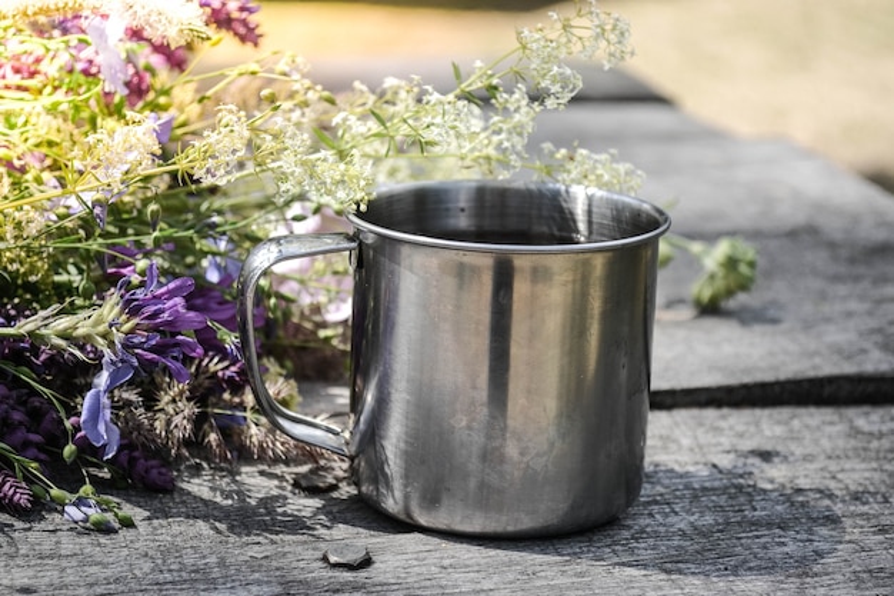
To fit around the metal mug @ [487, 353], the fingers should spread 4 inches.
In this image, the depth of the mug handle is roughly 18 inches.
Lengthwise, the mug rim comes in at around 3 inches.
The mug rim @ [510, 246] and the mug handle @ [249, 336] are 3 inches apart.
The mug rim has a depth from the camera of 17 inches.
